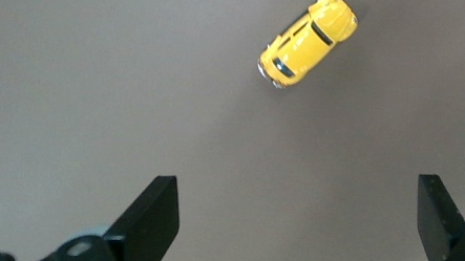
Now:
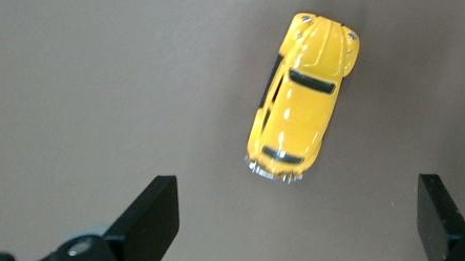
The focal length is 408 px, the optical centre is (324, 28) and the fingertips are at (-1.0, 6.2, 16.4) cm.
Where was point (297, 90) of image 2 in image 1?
[311, 34]
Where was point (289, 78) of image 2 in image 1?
[310, 25]
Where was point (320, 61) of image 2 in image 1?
[331, 25]
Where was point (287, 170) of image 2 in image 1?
[279, 78]
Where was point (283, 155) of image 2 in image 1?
[281, 68]
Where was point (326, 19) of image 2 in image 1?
[344, 3]
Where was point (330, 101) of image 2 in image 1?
[326, 49]
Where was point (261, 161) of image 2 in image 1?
[266, 66]
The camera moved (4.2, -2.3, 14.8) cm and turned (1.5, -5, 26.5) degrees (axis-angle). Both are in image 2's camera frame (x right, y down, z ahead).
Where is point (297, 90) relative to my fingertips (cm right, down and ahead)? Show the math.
Match in image 1: (311, 34)
Lens distortion: small
Corrected for the turn = (311, 34) rotated by (-1.5, 5, -26.5) degrees = (352, 41)
Parallax in x = 352 − 297 = 55 px
Pixels from centre = 352 − 324 = 28 px
Depth = (focal length × move right − pixels from centre × move ahead) ÷ parallax = (408 × 4.2 − 28 × 14.8) ÷ 55 = (1713.6 − 414.4) ÷ 55 = 1299.2 ÷ 55 = 23.6 cm
Right of the camera = (x − centre x) × depth ÷ focal length = (297 − 324) × 23.6 ÷ 408 = -1.6 cm
Down from the camera = (y − centre y) × depth ÷ focal length = (90 − 28) × 23.6 ÷ 408 = 3.6 cm
Offset = (right, down, depth) − fingertips = (-1.6, 3.6, 23.6) − (-1.0, 6.2, 16.4) = (-0.6, -2.6, 7.2) cm
If I closed now, would that point be between the fingertips? no
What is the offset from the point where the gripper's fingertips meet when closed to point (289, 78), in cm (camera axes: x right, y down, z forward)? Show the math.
Match in image 1: (310, 25)
Lens distortion: small
Corrected for the turn = (310, 25) rotated by (-1.5, 5, -26.5) degrees = (347, 34)
Parallax in x = 347 − 289 = 58 px
Pixels from centre = 347 − 324 = 23 px
Depth = (focal length × move right − pixels from centre × move ahead) ÷ parallax = (408 × 4.2 − 23 × 14.8) ÷ 58 = (1713.6 − 340.4) ÷ 58 = 1373.2 ÷ 58 = 23.7 cm
Right of the camera = (x − centre x) × depth ÷ focal length = (289 − 324) × 23.7 ÷ 408 = -2.0 cm
Down from the camera = (y − centre y) × depth ÷ focal length = (78 − 28) × 23.7 ÷ 408 = 2.9 cm
Offset = (right, down, depth) − fingertips = (-2.0, 2.9, 23.7) − (-1.0, 6.2, 16.4) = (-1.0, -3.3, 7.3) cm
If I closed now, would that point be between the fingertips? no
